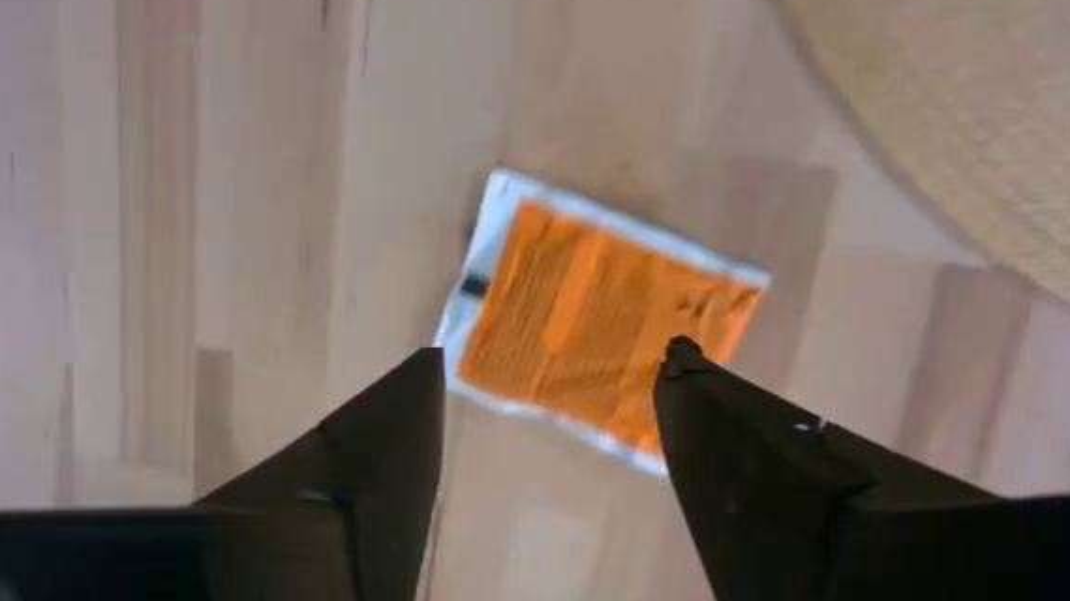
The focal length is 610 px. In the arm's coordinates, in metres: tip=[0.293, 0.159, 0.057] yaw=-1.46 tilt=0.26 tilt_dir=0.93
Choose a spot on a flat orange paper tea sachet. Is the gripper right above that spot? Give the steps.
Flat orange paper tea sachet: at (597, 331)
Spot straight below the gripper: (582, 303)
Gap right in the image ≈ 0.005 m
Gap up in the image ≈ -0.008 m
Image right, in the arm's axes = (cos(yaw), sin(yaw)) = (cos(-1.46), sin(-1.46)) = (0.111, -0.994)
Image up, in the arm's axes = (-sin(yaw), cos(yaw)) = (0.994, 0.111)
Move = gap right · image right + gap up · image up = 0.005 · (0.111, -0.994) + (-0.008) · (0.994, 0.111) = (-0.007, -0.006) m
Target = tip + move = (0.293, 0.159) + (-0.007, -0.006) = (0.286, 0.153) m
Distance to move = √((-0.007)² + (-0.006)²) = 0.009 m
Lined up (within 0.02 m)? 0.009 < 0.02, so yes
